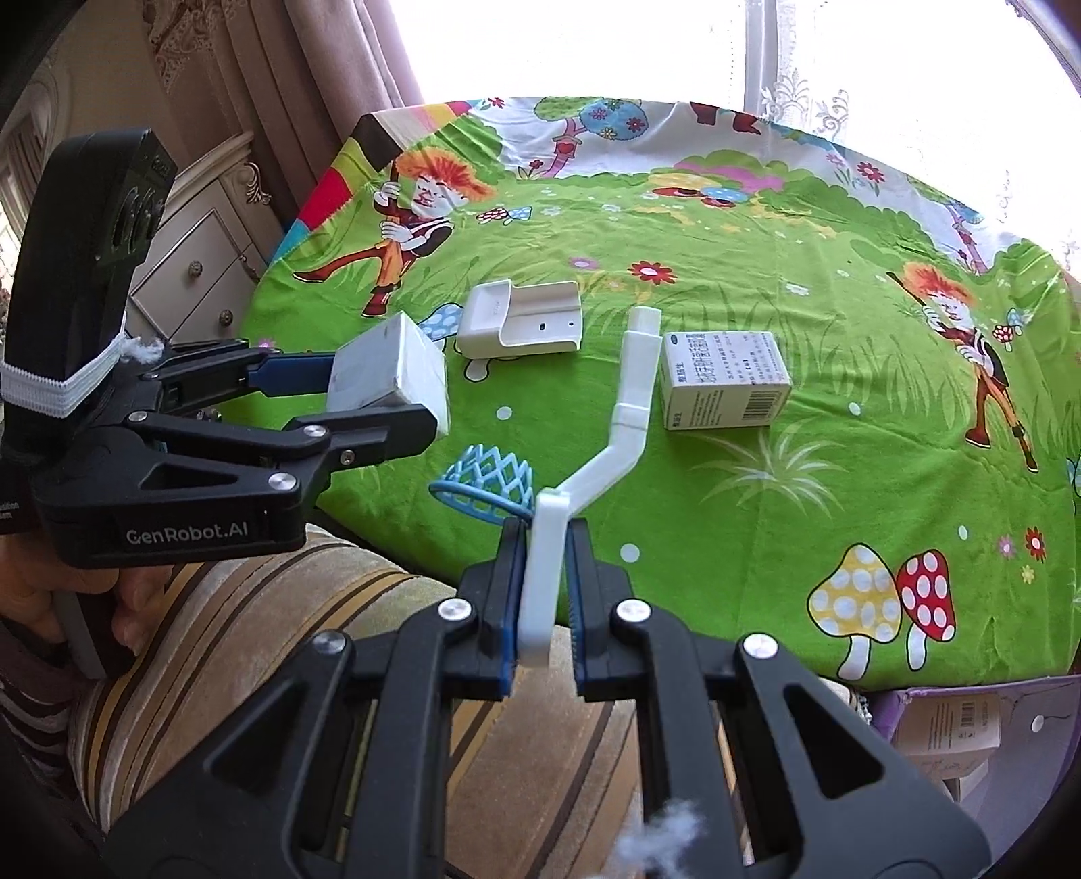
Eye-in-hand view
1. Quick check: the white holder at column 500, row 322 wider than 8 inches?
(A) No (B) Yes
(A)
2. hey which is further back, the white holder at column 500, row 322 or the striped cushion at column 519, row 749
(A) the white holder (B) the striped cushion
(A)
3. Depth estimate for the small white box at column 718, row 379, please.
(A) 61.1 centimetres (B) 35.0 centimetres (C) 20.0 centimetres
(C)
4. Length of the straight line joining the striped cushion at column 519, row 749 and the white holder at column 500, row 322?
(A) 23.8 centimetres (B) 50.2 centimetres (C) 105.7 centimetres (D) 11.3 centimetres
(A)
